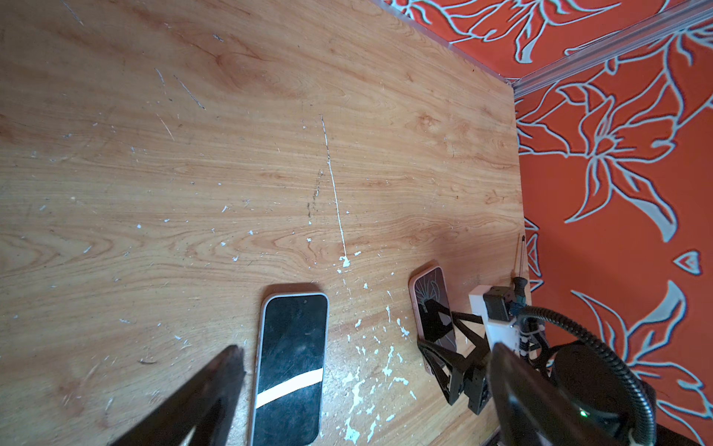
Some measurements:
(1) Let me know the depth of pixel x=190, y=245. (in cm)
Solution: 22.7
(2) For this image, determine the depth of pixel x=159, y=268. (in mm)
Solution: 213
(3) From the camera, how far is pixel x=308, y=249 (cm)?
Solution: 29.3
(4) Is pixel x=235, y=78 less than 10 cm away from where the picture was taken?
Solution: No
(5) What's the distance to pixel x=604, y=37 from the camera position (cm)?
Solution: 54.4
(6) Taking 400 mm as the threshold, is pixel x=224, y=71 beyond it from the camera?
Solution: No
